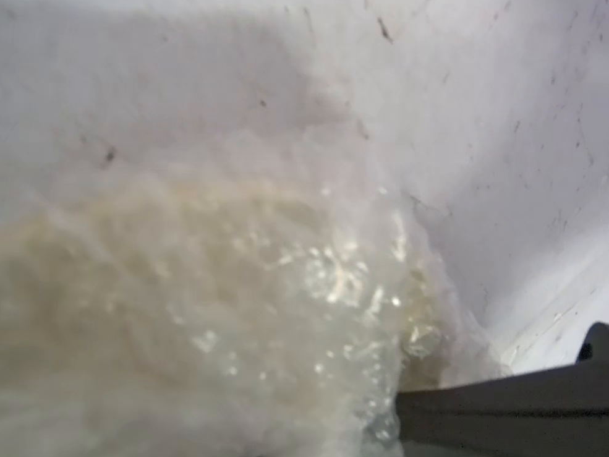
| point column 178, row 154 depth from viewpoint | 7.3 cm |
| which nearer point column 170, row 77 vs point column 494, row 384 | Point column 170, row 77 |
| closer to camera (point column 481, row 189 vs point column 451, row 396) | Point column 451, row 396 |
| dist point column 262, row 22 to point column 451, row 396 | 9.1 cm |
